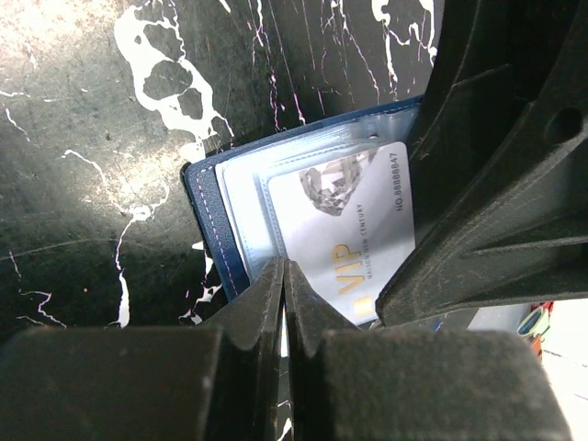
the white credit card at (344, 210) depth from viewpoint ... 14 centimeters
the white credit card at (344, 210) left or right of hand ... right
